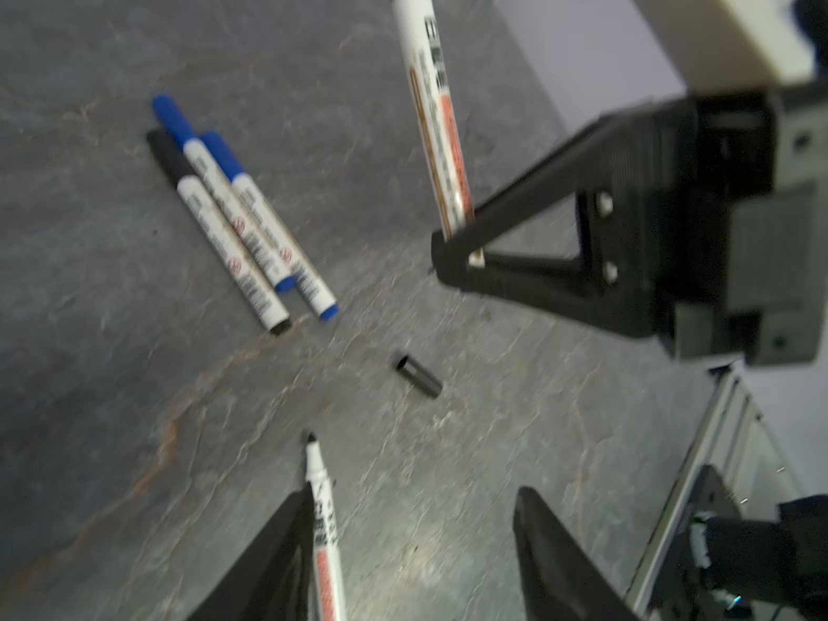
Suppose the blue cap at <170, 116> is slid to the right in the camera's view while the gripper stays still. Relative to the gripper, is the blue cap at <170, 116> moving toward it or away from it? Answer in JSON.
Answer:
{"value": "toward it"}
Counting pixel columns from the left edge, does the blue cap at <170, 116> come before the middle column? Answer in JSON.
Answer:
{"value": "yes"}
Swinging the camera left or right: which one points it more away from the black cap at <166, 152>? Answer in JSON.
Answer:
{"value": "right"}
